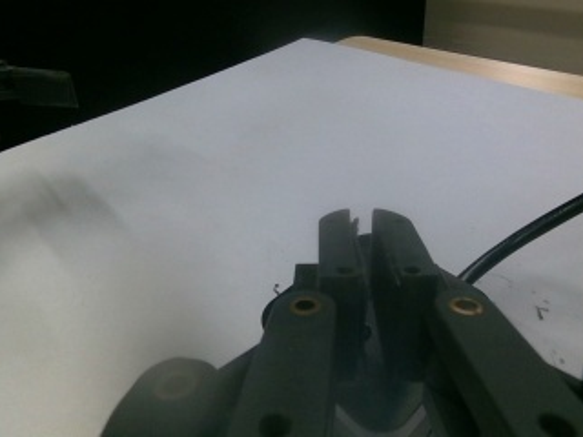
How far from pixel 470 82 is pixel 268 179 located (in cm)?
22.9

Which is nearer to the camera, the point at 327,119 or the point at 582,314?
the point at 582,314

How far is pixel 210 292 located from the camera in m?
0.228

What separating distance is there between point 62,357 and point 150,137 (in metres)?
0.243

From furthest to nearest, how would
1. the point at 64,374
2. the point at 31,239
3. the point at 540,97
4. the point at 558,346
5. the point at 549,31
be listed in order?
the point at 549,31 → the point at 540,97 → the point at 31,239 → the point at 64,374 → the point at 558,346

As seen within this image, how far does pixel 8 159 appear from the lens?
0.418 m

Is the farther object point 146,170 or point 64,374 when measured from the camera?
point 146,170

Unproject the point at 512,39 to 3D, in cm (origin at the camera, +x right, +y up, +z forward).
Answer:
(75.2, 61.0, 127.6)

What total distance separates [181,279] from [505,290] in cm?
17.9

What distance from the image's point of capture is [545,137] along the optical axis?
280mm

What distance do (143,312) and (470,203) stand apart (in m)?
0.205

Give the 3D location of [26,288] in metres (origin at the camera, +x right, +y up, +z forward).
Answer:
(-0.164, -0.044, 0.260)

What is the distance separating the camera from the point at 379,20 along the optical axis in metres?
1.215

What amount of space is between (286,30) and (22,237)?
0.850 metres

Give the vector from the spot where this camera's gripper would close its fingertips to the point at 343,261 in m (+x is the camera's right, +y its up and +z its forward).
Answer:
(-0.007, -0.003, -0.027)

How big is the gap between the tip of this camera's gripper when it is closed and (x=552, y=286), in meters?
0.135

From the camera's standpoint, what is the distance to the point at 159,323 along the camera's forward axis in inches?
8.56

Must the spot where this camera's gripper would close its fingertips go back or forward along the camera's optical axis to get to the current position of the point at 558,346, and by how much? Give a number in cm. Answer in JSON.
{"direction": "forward", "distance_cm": 5.1}

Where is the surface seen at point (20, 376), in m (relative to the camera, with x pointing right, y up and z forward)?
(-0.134, -0.079, 0.209)

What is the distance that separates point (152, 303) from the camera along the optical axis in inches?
9.06

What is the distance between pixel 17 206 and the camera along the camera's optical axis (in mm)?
342

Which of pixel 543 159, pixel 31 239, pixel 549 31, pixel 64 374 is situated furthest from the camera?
pixel 549 31

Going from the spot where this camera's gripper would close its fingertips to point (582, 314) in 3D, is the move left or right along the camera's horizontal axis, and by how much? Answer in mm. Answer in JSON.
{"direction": "right", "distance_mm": 115}

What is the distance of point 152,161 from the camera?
36.3cm

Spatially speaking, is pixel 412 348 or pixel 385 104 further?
pixel 385 104

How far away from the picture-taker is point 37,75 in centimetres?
27.5

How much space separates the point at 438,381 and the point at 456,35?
1.635 m
